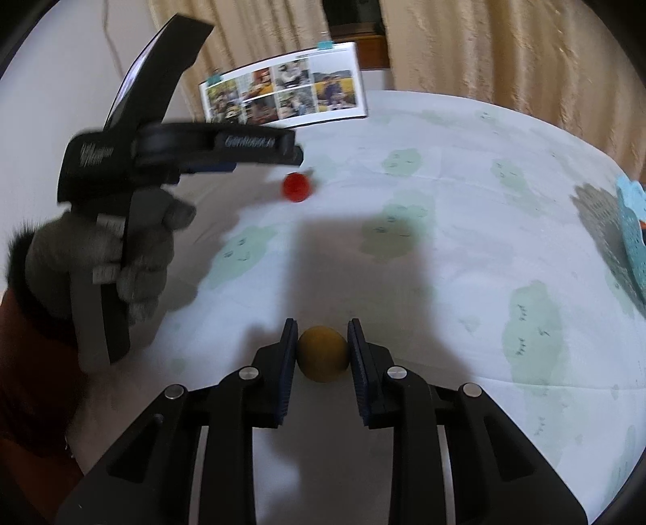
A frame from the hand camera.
How wide is the red fruit at (297, 190), for grasping purposes? About 0.025 metres, judging by the image.
Tell me: the small yellow fruit at (321, 352) or the red fruit at (297, 190), which is nearer the camera? The small yellow fruit is the nearer one.
